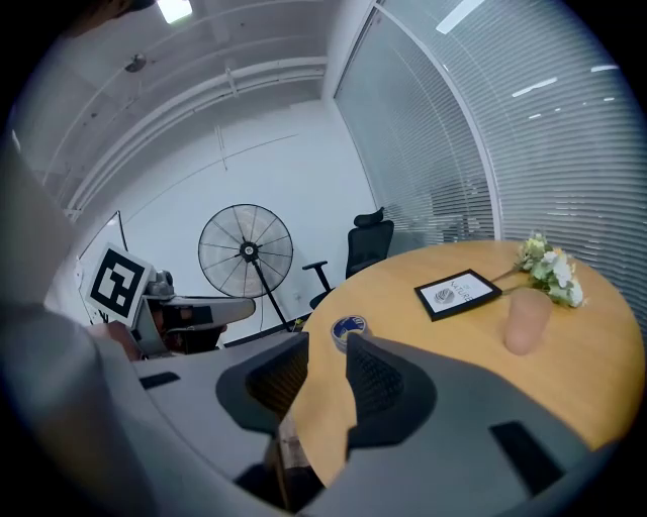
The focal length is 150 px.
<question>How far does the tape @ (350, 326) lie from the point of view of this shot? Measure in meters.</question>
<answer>Depth: 0.37m.</answer>
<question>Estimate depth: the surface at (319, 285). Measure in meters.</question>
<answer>Maybe 1.72m.</answer>
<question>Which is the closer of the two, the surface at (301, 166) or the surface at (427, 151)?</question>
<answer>The surface at (427, 151) is closer to the camera.</answer>
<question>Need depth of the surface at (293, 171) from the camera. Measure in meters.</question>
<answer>Approximately 1.49m.</answer>
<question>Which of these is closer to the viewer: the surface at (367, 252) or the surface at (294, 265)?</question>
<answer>The surface at (367, 252), it seems.</answer>
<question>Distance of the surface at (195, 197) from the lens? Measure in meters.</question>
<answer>Looks like 1.34m.</answer>
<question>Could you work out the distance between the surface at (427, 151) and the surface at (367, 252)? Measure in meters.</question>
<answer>Best guess: 0.89m.</answer>
